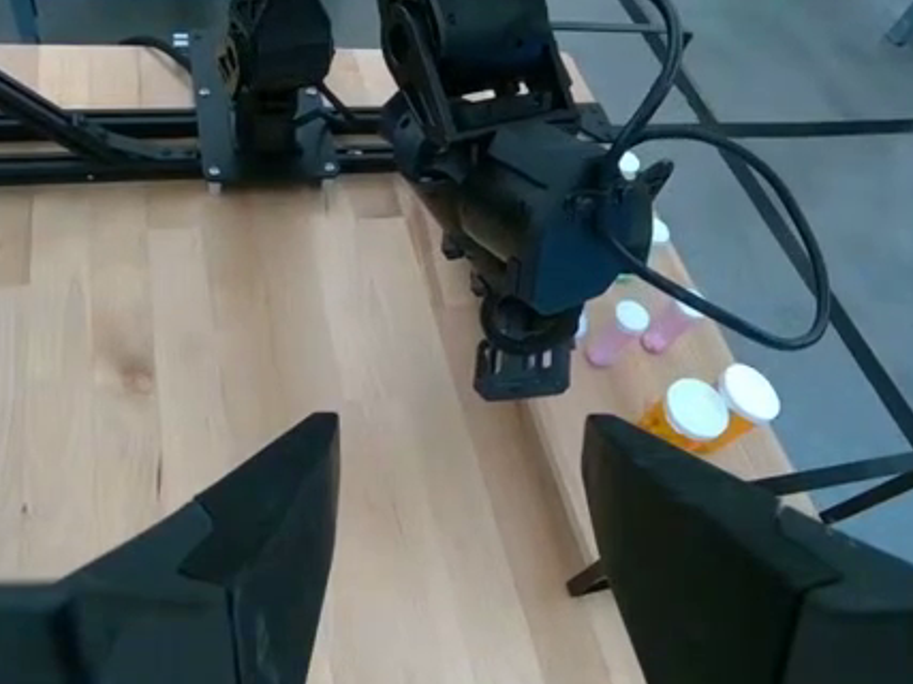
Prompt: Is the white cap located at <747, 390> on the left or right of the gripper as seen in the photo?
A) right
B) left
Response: A

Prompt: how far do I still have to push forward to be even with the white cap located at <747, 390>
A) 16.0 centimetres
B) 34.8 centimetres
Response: B

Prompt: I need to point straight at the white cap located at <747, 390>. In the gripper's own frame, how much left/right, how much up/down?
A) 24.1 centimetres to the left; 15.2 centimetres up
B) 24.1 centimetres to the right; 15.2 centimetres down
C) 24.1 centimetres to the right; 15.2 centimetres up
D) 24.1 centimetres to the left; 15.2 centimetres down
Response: B

